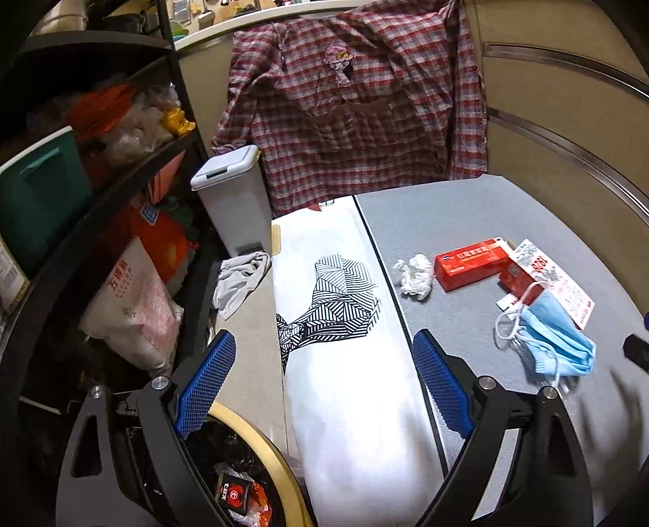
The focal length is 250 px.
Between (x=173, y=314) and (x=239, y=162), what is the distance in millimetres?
430

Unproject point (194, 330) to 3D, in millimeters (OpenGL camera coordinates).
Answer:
(-317, -163, -535)

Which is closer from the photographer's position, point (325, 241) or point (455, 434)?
point (455, 434)

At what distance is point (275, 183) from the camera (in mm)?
828

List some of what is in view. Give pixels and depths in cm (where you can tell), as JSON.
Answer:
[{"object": "white pedal bin", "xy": [231, 183], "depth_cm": 62.3}, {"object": "yellow-rimmed bin", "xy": [252, 442], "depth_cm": 18.0}, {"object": "masks", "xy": [556, 345]}, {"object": "plaid shirt", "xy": [353, 101], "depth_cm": 65.8}, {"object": "grey rag", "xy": [239, 284], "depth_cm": 73.1}]

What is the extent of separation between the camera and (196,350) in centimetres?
50.7

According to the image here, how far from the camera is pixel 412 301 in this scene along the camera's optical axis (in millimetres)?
245

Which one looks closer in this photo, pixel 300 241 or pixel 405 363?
pixel 405 363

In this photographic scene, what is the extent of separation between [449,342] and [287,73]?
0.829 meters

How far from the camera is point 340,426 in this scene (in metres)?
0.165

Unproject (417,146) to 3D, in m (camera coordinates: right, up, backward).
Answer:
(0.288, 0.365, -0.681)

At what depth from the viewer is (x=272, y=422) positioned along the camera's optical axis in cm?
43.9

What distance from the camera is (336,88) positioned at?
0.653 metres

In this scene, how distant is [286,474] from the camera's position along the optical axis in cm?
15.4

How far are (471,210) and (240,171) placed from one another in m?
0.549

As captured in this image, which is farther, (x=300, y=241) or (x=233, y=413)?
(x=300, y=241)

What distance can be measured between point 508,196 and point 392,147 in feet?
1.534

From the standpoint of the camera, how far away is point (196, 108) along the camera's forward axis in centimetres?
64.4
